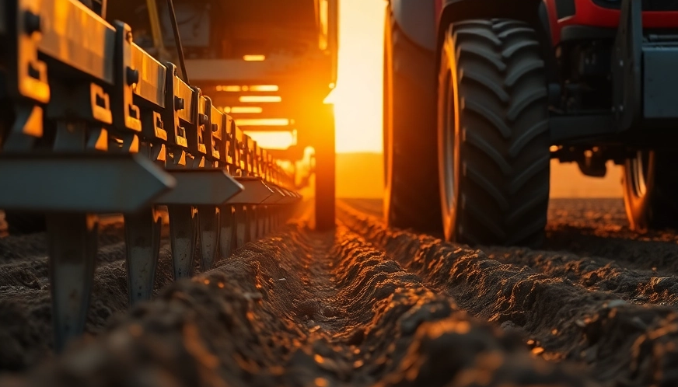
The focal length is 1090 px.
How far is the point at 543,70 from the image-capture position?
570 centimetres

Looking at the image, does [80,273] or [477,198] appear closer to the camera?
[80,273]

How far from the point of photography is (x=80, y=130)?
120 inches

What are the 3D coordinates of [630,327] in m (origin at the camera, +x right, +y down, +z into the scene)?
(0.69, 0.32, 2.62)

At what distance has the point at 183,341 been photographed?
182cm

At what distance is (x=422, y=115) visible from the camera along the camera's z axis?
7848 millimetres

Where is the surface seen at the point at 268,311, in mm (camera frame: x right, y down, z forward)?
(-219, 367, 3405)

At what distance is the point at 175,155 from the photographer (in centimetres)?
464

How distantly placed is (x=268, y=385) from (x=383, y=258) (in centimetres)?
355

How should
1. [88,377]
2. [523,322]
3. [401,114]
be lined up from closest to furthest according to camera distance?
[88,377] → [523,322] → [401,114]

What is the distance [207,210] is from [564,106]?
2.20m

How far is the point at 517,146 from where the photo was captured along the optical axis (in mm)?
5621

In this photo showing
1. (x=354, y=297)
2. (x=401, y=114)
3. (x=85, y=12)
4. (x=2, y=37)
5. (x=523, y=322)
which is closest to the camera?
(x=2, y=37)

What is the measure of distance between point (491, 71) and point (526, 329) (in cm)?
243

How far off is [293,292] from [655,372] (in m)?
2.63

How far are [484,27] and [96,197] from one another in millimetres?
4280

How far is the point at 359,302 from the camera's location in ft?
13.8

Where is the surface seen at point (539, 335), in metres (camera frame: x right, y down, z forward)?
(0.61, 0.43, 3.36)

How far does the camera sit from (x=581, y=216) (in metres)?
18.1

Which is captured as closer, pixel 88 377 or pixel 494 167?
pixel 88 377

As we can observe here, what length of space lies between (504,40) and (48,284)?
276 cm

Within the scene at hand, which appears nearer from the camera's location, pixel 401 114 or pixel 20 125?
pixel 20 125

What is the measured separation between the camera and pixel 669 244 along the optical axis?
6646 millimetres
